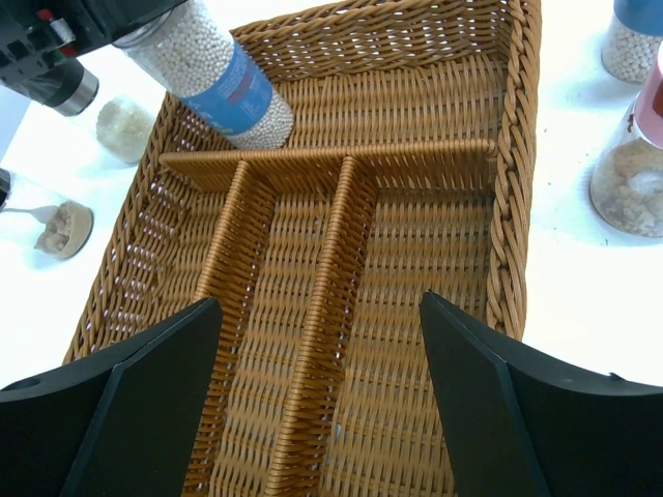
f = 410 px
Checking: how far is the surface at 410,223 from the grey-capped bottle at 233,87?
6.1 inches.
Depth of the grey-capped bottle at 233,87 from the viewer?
11.1 inches.
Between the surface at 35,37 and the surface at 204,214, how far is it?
7.3 inches.
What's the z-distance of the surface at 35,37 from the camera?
7.3 inches.
